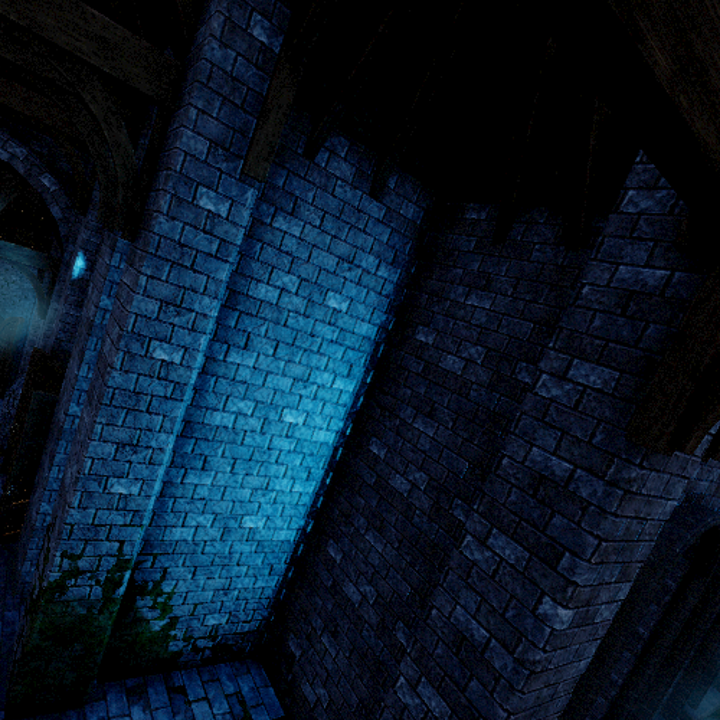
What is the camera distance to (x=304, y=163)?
4938 mm

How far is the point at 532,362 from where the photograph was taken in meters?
4.66

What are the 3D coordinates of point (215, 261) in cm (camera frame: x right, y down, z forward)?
(-141, -95, 440)

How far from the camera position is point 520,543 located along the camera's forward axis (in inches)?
149

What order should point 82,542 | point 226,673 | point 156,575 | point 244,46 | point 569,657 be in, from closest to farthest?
point 569,657 < point 244,46 < point 82,542 < point 156,575 < point 226,673

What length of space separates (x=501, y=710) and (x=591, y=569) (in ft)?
4.37

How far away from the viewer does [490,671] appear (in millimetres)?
3689

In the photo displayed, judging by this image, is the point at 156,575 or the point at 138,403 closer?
the point at 138,403

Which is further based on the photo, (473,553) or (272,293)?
(272,293)

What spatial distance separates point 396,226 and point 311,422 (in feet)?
8.87

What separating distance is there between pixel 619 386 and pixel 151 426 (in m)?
4.15

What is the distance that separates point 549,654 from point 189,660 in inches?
195

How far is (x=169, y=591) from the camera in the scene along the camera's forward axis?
5.52 metres

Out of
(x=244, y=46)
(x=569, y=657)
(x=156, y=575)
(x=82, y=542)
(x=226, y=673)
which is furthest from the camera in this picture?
(x=226, y=673)

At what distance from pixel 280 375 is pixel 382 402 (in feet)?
4.69

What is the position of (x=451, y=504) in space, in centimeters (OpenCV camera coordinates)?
(95, 154, 493)

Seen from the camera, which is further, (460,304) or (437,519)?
(460,304)

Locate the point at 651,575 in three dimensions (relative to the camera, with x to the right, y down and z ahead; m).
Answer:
(3.20, 2.39, 5.29)

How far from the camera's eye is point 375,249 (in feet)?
18.9

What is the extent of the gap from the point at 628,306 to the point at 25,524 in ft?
26.4

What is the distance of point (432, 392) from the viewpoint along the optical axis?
549cm

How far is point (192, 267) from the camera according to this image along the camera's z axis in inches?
169

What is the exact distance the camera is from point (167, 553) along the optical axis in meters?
5.35
